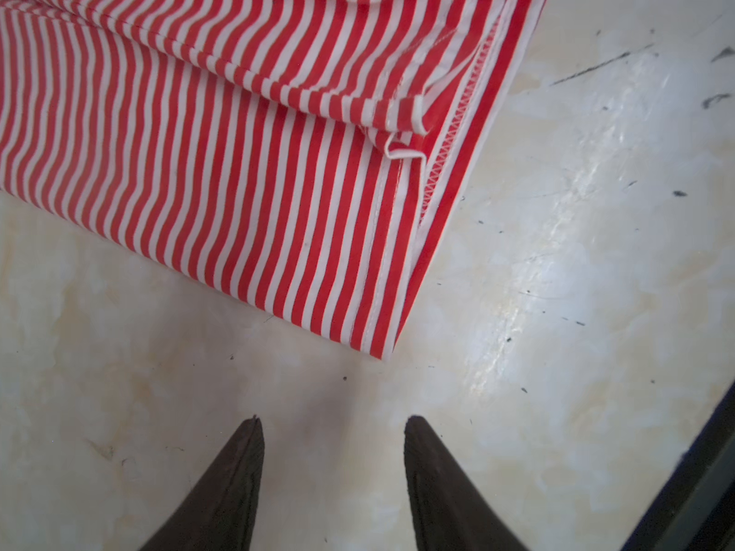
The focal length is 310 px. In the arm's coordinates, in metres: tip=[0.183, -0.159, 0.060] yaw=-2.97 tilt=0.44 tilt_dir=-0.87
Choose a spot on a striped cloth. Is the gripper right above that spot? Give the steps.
Striped cloth: pixel (259, 138)
Where the gripper would land: (353, 371)
Offset right in the picture ≈ -0.042 m
Offset up in the picture ≈ 0.102 m
Picture right, in the arm's axes = (cos(yaw), sin(yaw)) = (cos(-2.97), sin(-2.97)) = (-0.985, -0.171)
Picture up, in the arm's axes = (-sin(yaw), cos(yaw)) = (0.171, -0.985)
Move = offset right × picture right + offset up × picture up = -0.042 × (-0.985, -0.171) + 0.102 × (0.171, -0.985) = (0.059, -0.093) m
Goal = tip + move = (0.183, -0.159) + (0.059, -0.093) = (0.242, -0.252) m
Length of the move = √(0.059² + (-0.093)²) = 0.110 m
Lined up (within 0.02 m)? 0.110 ≥ 0.02, so no
